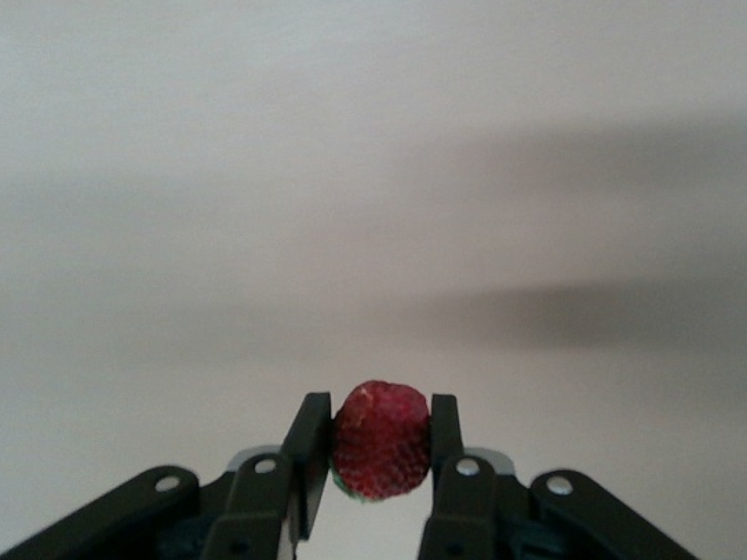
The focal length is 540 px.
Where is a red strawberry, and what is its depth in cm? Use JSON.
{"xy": [382, 421], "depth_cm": 14.7}
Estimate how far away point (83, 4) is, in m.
0.269
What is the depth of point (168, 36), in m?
0.267
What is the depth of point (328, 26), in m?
0.255
